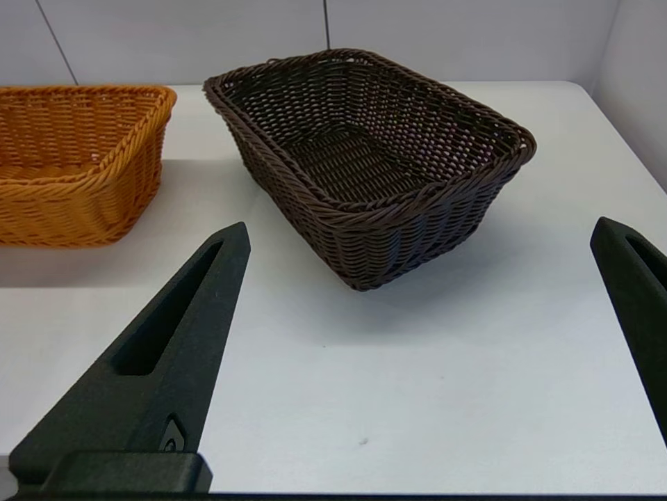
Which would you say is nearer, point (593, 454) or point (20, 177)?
point (593, 454)

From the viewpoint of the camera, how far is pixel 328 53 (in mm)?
525

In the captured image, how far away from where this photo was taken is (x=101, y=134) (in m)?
0.541

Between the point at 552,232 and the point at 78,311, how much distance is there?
41.7 cm

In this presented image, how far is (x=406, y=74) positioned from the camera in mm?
464

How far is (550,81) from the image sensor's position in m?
0.676

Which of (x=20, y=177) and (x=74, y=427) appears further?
(x=20, y=177)

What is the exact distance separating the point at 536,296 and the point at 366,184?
214 mm

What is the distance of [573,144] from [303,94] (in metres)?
0.334

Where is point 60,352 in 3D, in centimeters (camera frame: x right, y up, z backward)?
(-20.2, -7.6, -35.4)

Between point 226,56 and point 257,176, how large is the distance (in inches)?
13.46

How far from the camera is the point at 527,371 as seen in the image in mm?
295

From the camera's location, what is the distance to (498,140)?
375mm

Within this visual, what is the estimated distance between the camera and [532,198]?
0.448m

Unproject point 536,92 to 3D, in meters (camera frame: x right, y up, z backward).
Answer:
(0.308, 0.241, -0.654)

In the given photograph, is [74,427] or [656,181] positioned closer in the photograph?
[74,427]

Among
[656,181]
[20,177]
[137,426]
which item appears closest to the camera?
[137,426]

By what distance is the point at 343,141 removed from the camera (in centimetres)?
55.4

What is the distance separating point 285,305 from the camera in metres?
0.367

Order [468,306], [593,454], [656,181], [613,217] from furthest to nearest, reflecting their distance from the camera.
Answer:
[656,181] → [613,217] → [468,306] → [593,454]

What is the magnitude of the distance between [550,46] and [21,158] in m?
0.727

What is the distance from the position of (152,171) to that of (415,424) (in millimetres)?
367

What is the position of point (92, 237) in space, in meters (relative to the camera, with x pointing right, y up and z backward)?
(-0.222, 0.012, -0.439)
